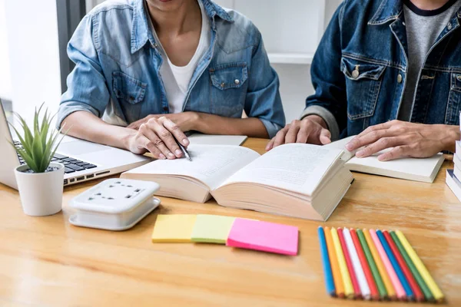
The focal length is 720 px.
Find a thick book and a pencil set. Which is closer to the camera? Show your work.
Thick book: at (255, 178), depth ≈ 105.1 cm
Pencil set: at (375, 266), depth ≈ 86.3 cm
Depths: 86.3 < 105.1
Closer to the camera: pencil set
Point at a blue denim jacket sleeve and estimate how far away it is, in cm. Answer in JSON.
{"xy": [84, 76], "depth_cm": 147.3}
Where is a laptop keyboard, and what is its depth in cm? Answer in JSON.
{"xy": [64, 160], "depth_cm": 120.5}
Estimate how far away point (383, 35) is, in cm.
158.7
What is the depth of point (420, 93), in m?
1.561
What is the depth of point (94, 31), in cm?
150.2
